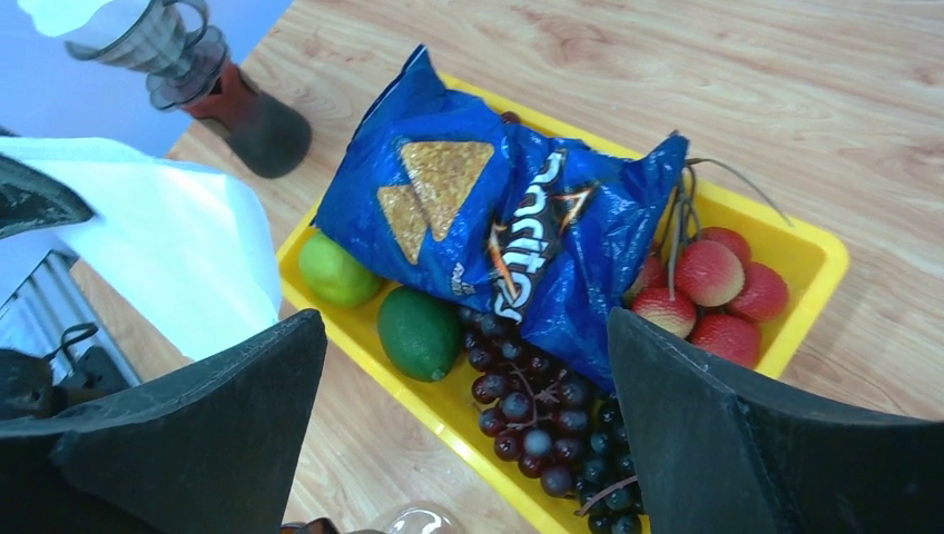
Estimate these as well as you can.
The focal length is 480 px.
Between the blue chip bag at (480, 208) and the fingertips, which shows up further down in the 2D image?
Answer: the fingertips
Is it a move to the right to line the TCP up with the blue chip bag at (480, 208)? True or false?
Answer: true
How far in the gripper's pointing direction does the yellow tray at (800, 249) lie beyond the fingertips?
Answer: 4.5 in
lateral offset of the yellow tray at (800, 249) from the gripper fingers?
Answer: right 8.3 in
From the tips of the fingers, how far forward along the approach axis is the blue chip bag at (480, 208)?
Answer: 5.9 in
